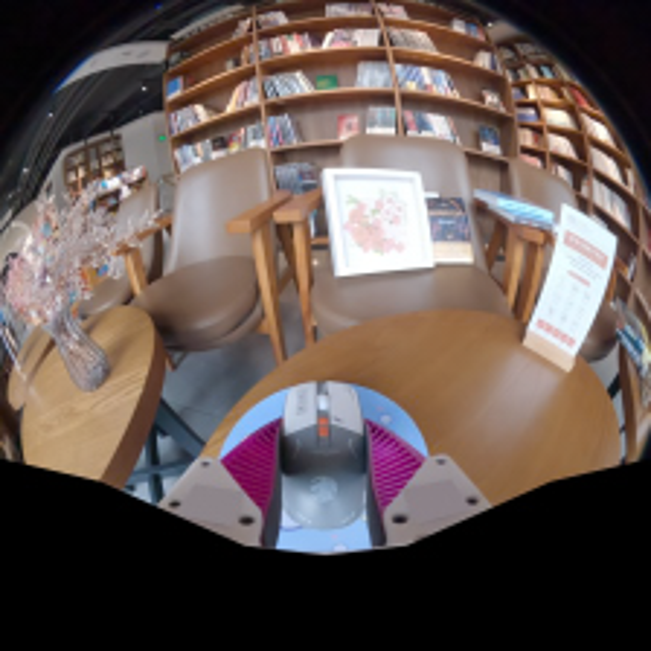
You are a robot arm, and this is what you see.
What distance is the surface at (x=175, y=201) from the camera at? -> About 83.5 cm.
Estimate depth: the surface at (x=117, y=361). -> About 33.3 cm.
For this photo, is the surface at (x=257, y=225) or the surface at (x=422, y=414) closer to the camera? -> The surface at (x=422, y=414).
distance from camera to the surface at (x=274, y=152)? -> About 147.4 cm.
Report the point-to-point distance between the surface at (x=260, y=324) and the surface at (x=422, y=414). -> About 57.5 cm.
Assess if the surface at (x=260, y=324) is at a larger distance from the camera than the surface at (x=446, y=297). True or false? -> True.
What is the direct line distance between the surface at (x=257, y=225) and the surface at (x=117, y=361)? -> About 41.6 cm.
